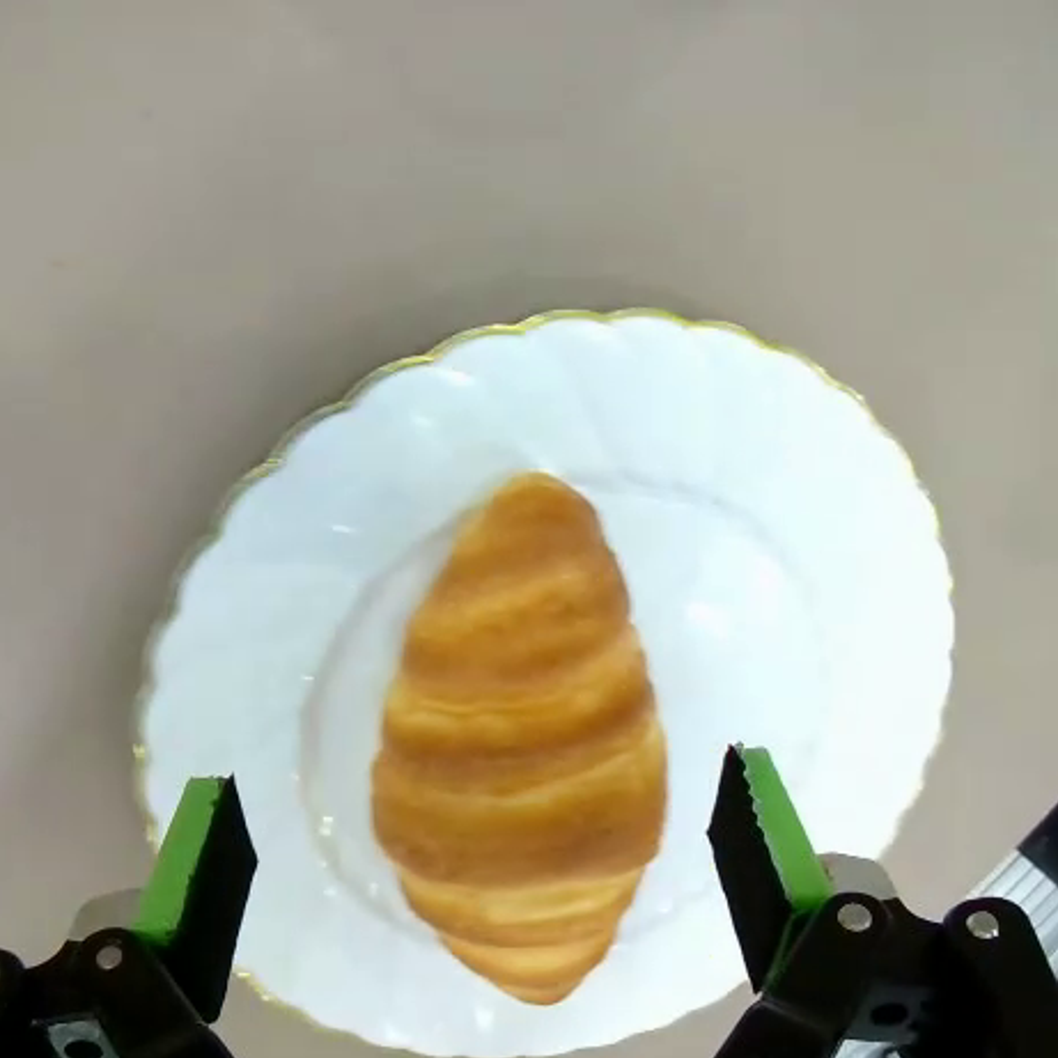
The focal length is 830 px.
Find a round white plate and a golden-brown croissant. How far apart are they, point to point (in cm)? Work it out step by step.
Round white plate: at (783, 554), depth ≈ 19.6 cm
Golden-brown croissant: at (524, 730), depth ≈ 16.8 cm
Offset across the image ≈ 8.0 cm
Depth offset = 19.6 - 16.8 = 2.8 cm
Total distance = sqrt(offset across the image^2 + depth offset^2) = sqrt(8.0^2 + 2.8^2) = 8.5 cm
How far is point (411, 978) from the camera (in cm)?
22.2
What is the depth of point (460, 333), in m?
0.181
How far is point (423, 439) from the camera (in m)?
0.175
